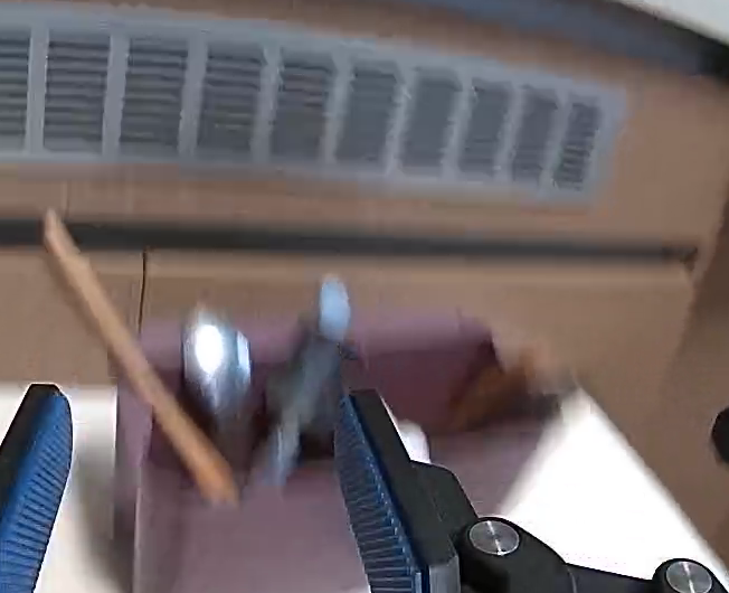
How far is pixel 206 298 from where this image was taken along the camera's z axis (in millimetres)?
380

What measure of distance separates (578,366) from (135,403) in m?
0.39

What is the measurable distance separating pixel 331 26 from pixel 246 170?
86 mm

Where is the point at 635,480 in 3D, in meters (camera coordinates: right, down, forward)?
(0.192, 0.128, 0.442)

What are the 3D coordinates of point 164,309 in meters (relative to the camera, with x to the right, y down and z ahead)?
(-0.111, 0.008, 0.373)

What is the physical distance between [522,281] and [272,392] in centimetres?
22.8

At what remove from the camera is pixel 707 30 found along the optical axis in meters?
0.39

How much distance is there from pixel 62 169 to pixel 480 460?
235 millimetres

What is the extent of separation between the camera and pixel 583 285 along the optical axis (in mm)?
488

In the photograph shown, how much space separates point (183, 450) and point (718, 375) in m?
0.58

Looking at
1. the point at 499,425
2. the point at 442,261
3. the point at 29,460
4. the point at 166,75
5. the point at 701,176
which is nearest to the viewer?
the point at 29,460

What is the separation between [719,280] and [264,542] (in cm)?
48.7

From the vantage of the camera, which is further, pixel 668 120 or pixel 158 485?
pixel 668 120

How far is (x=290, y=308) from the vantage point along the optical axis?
0.40 meters

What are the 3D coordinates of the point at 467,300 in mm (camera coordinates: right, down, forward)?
(69, 3, 453)

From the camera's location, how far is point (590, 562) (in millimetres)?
368

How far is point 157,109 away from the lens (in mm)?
311

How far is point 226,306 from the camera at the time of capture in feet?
1.27

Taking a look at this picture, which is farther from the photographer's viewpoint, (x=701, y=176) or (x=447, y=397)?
(x=701, y=176)

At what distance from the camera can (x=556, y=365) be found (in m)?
0.52

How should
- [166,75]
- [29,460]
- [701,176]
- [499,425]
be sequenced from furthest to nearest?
[701,176] → [499,425] → [166,75] → [29,460]

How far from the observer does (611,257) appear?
500 mm

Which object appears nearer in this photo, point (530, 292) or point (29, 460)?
point (29, 460)
